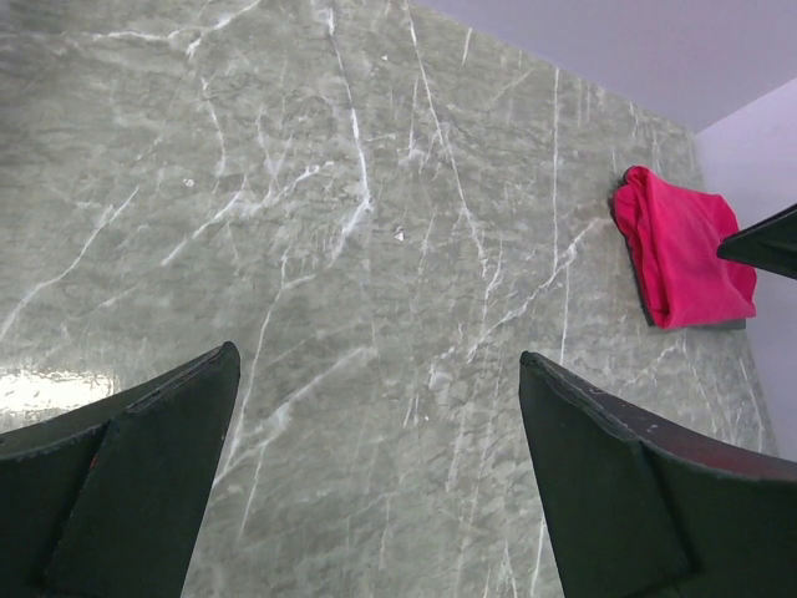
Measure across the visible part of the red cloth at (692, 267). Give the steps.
Real size ≈ 19.0 cm
Endpoints: (662, 179), (712, 323)
Apparent size = √((712 − 662)² + (323 − 179)²) = 152 px
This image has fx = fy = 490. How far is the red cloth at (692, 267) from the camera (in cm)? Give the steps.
Distance from the camera = focal length × real size / apparent size = 490 × 19.0 / 152 = 61.2 cm
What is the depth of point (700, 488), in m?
0.06
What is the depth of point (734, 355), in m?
0.69
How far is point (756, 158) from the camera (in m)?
0.76
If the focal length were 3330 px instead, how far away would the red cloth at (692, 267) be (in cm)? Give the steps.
Distance from the camera = focal length × real size / apparent size = 3330 × 19.0 / 152 = 416.2 cm
